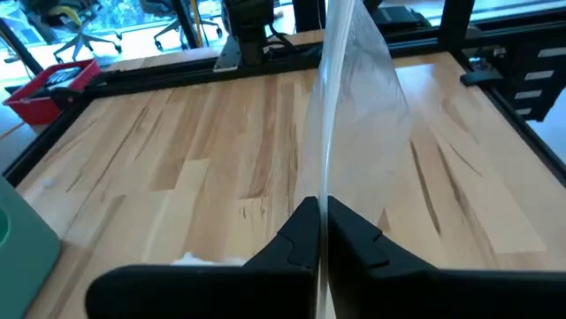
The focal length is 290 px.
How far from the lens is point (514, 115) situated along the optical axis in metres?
0.379

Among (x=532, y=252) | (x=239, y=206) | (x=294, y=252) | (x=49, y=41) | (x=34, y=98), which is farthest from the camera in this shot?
(x=49, y=41)

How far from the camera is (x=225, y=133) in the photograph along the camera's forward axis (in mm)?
455

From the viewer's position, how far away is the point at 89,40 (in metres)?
2.742

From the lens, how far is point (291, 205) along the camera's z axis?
13.26 inches

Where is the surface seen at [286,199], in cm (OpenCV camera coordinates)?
(0.1, 4.5, 34.3)

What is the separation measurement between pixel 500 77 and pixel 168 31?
295.5 cm

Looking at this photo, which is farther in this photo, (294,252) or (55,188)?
(55,188)

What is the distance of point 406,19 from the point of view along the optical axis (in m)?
0.572

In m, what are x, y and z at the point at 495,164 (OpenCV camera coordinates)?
(0.246, 0.002, 0.331)

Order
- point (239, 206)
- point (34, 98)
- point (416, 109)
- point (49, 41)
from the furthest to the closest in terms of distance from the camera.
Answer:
point (49, 41) → point (34, 98) → point (416, 109) → point (239, 206)

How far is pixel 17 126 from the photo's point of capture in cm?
203.0

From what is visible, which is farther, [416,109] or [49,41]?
[49,41]

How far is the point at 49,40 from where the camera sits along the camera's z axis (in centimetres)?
273.5

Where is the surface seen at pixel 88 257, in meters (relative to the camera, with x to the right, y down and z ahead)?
(-0.227, 0.110, 0.327)

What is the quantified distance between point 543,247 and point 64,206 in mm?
561

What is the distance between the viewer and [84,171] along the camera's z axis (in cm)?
44.0

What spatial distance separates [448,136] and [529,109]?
36.5cm

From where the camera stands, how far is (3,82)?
250.3 cm

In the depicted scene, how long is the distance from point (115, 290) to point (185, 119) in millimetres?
498

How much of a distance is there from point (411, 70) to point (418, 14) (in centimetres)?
18.4

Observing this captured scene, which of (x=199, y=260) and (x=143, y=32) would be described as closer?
(x=199, y=260)

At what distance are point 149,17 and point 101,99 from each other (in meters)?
2.775
